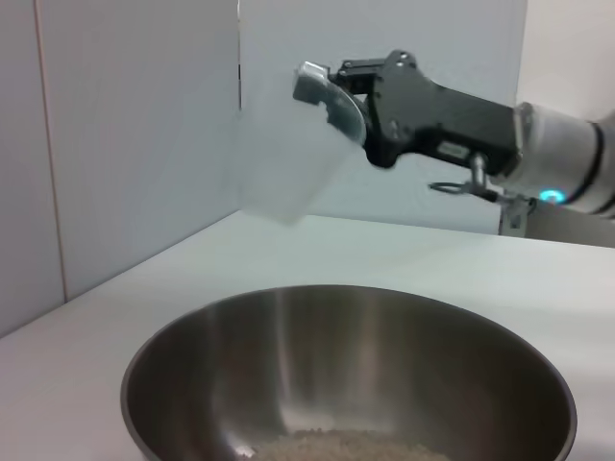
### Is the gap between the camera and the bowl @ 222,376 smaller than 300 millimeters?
nope

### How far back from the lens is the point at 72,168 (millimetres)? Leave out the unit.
570

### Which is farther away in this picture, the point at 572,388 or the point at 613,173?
point at 572,388

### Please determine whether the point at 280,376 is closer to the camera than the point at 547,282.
yep

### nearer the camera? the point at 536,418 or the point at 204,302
point at 536,418

